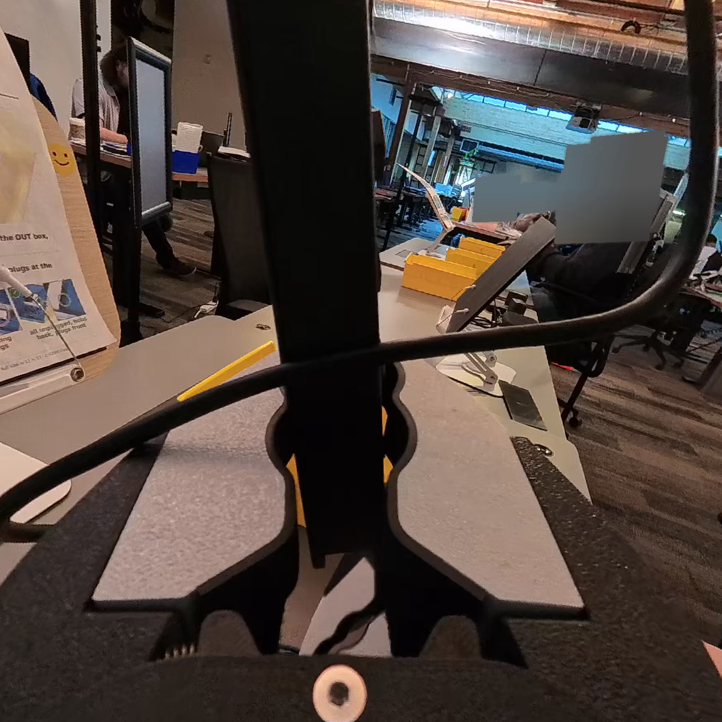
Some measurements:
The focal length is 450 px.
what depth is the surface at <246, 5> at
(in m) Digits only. 0.068
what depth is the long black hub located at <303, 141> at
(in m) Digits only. 0.076
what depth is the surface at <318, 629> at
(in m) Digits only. 0.294
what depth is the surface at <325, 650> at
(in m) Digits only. 0.288
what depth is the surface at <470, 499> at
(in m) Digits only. 0.078
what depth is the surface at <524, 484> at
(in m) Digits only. 0.083
